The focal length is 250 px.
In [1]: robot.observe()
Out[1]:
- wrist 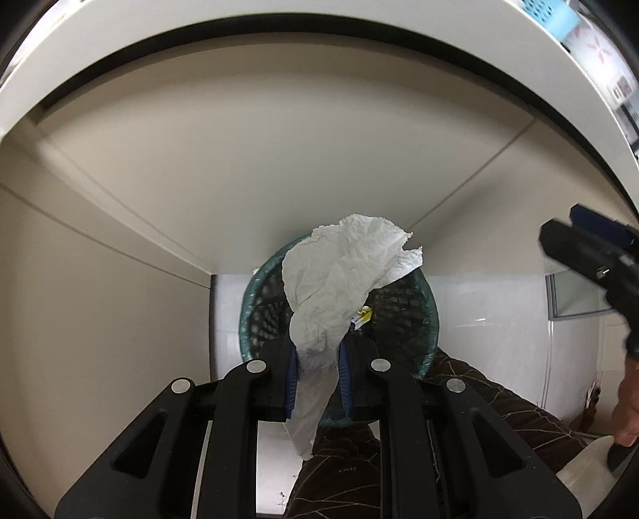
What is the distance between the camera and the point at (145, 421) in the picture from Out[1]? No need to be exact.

Somewhere near 5 cm.

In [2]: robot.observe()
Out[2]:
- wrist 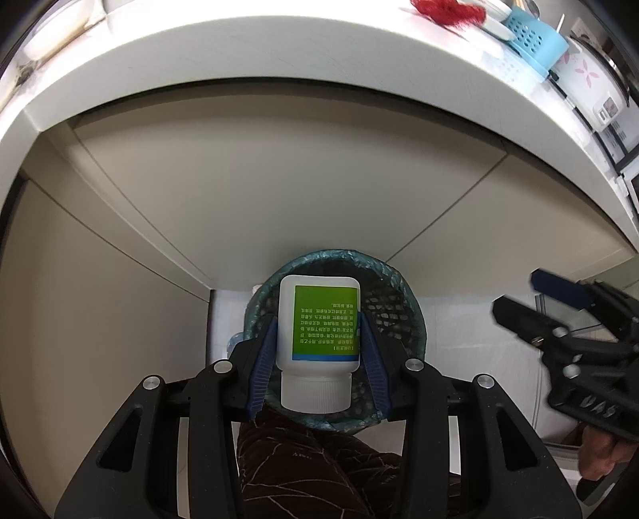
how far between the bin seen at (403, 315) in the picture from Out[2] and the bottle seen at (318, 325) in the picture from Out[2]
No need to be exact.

About 32 cm, straight-line.

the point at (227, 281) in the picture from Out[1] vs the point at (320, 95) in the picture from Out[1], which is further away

The point at (227, 281) in the picture from Out[1], it's more distant.

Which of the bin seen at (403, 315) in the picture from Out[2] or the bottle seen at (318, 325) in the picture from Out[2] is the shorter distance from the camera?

Going with the bottle.

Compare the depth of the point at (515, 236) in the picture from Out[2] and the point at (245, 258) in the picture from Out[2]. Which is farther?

The farther one is the point at (245, 258) in the picture from Out[2].

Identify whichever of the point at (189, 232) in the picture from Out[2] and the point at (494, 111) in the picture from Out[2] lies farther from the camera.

That's the point at (189, 232) in the picture from Out[2].

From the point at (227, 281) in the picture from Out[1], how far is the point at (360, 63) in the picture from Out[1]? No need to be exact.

75 cm or so.

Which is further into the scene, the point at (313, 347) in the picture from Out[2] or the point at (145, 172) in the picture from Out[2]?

The point at (145, 172) in the picture from Out[2] is more distant.

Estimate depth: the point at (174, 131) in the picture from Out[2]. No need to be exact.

Maybe 15 cm.

